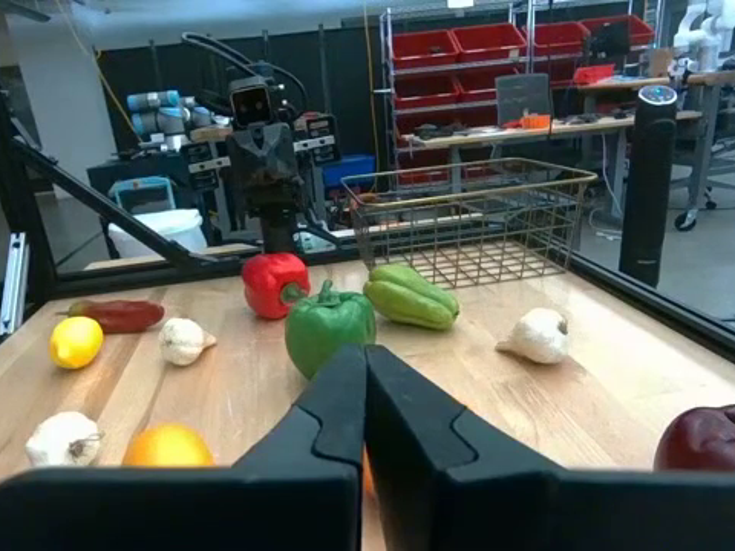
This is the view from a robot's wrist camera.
On which side of the white garlic bulb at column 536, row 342, right or left as the camera sees it, should a brace go so it doesn't tip when the gripper pulls it sideways? -> Left.
Suppose the image is mirrored so that its top and bottom trade places. Is the white garlic bulb then on the left or right side? -> Right.
